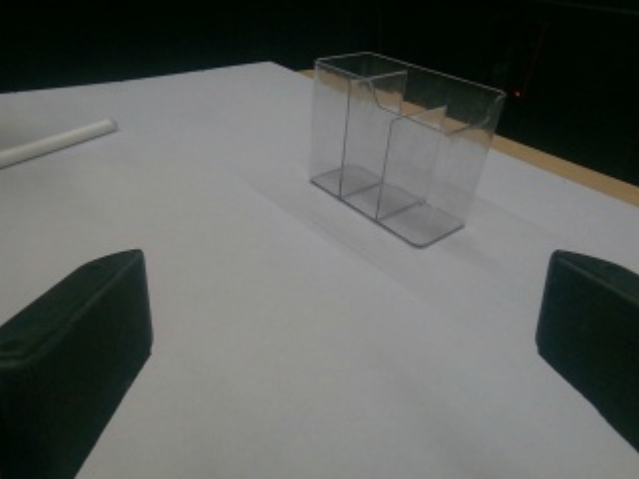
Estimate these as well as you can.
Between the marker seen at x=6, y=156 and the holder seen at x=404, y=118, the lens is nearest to the holder.
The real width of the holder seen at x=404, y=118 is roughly 132 mm.
